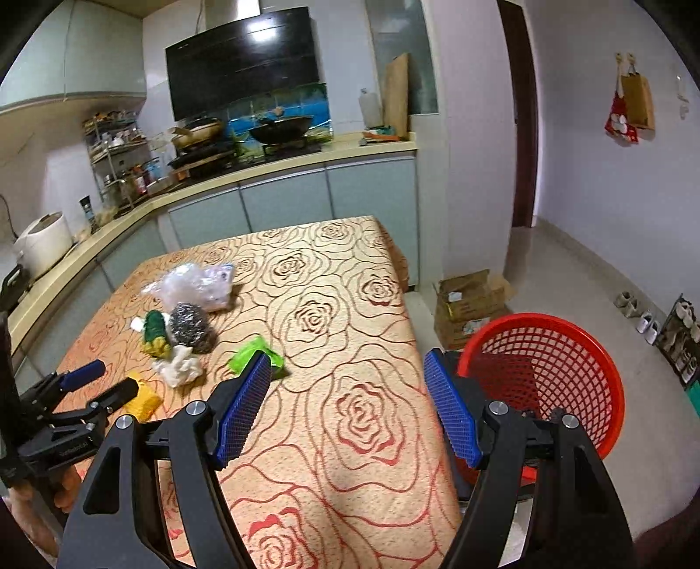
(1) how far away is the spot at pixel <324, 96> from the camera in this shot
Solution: I'd estimate 49.4 inches.
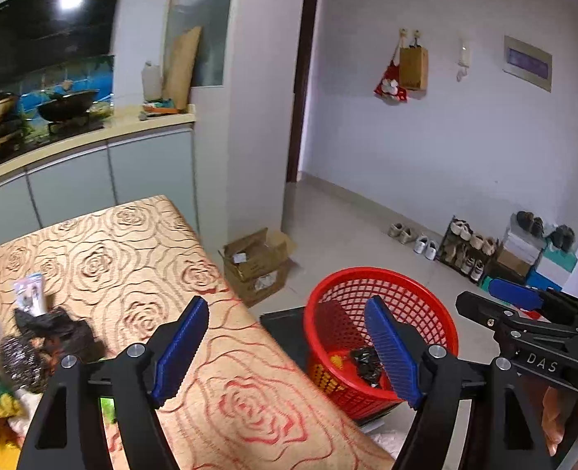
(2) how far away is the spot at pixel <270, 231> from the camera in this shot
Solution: I'd estimate 48.1 inches.
